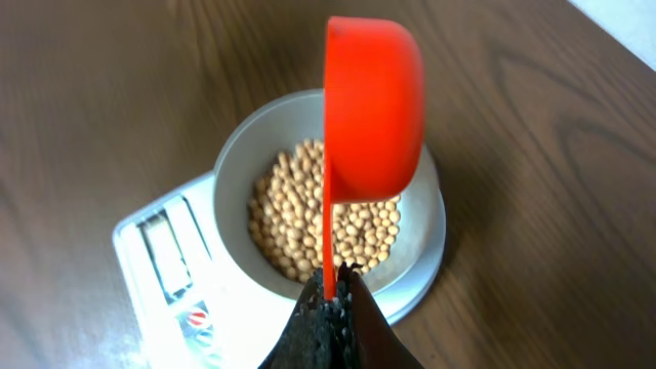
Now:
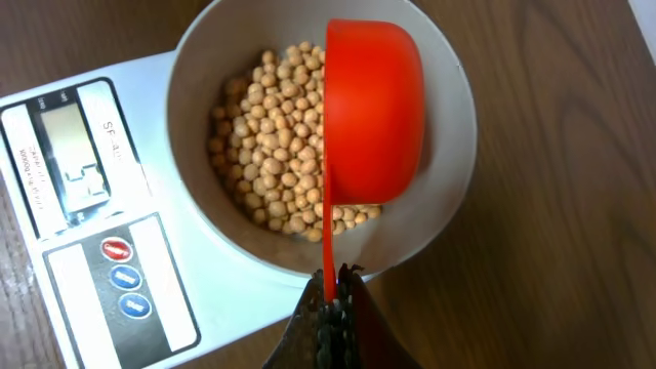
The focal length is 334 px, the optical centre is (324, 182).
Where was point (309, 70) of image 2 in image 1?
[312, 159]
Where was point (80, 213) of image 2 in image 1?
[174, 296]
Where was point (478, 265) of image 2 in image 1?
[512, 293]
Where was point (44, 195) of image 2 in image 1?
[150, 285]
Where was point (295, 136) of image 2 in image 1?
[307, 208]
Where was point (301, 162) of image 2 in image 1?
[315, 226]
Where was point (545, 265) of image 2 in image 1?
[589, 283]
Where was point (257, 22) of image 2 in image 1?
[268, 137]
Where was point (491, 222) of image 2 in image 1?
[515, 250]
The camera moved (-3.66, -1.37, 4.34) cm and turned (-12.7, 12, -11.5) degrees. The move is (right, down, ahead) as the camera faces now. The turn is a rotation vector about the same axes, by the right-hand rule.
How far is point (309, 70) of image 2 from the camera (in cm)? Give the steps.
Same point in image 1: (312, 159)
Lens distortion: small
Corrected for the turn = (312, 159) rotated by (12.7, -12, 11.5) degrees = (252, 71)
Disparity in x = 252 - 309 = -57 px
Pixels from centre = 252 - 324 = -72 px
Depth = (focal length * move right - pixels from centre * move ahead) / disparity = (334 * (-3.66) - (-72) * 4.34) / (-57) = (-1222.44 - (-312.48)) / (-57) = -909.96 / (-57) = 16.0 cm
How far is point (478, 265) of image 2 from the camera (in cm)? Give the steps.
Same point in image 1: (512, 293)
Lens distortion: small
Corrected for the turn = (512, 293) rotated by (12.7, -12, 11.5) degrees = (407, 234)
Disparity in x = 407 - 478 = -71 px
Pixels from centre = 407 - 324 = 83 px
Depth = (focal length * move right - pixels from centre * move ahead) / disparity = (334 * (-3.66) - 83 * 4.34) / (-71) = (-1222.44 - 360.22) / (-71) = -1582.66 / (-71) = 22.3 cm
